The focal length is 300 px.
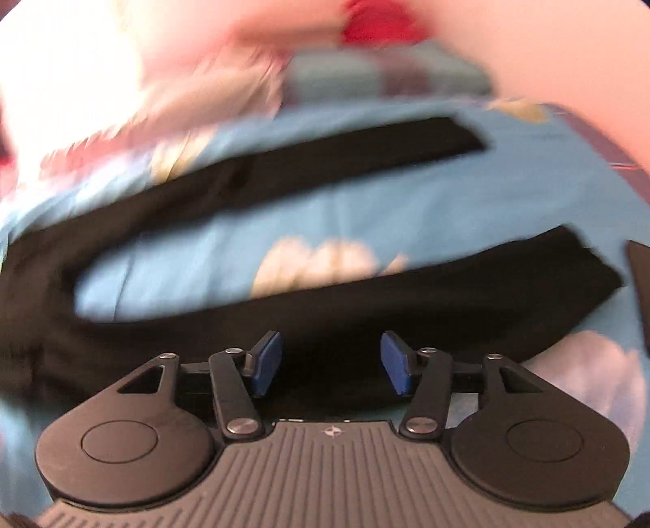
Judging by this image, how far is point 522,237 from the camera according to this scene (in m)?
0.198

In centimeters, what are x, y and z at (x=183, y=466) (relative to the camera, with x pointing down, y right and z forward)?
(3.7, -2.6, 4.0)

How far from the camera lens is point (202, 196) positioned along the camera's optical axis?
0.927 feet

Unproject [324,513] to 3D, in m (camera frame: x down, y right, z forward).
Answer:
(0.039, -0.001, 0.035)

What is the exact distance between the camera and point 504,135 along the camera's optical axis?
12.53 inches

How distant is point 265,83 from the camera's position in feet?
2.528

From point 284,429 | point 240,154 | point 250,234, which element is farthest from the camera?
point 240,154

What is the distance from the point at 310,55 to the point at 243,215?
0.859m

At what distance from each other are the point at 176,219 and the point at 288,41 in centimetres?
109.4

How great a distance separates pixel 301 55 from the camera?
843 millimetres

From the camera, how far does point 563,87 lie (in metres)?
0.518

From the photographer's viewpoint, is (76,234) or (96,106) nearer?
(76,234)

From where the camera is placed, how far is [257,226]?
9.41 inches

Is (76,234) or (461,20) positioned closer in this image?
(76,234)

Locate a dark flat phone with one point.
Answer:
[639,284]

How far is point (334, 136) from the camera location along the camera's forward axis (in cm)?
32.8

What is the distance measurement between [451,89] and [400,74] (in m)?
0.189

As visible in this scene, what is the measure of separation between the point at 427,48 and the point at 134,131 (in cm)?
107.6
